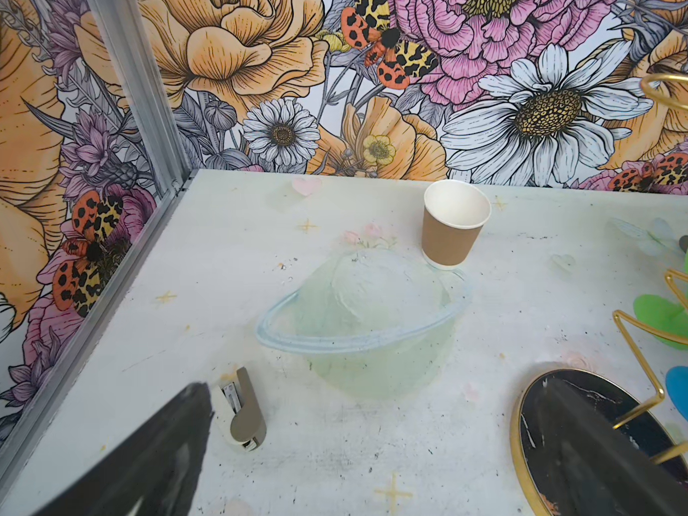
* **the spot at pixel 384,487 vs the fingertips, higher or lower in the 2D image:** Lower
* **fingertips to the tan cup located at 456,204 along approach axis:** 35 centimeters
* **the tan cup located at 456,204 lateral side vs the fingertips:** Right
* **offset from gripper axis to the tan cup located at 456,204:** 11 centimeters to the right and 11 centimeters down
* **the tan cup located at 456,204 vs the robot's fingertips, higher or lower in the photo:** Higher
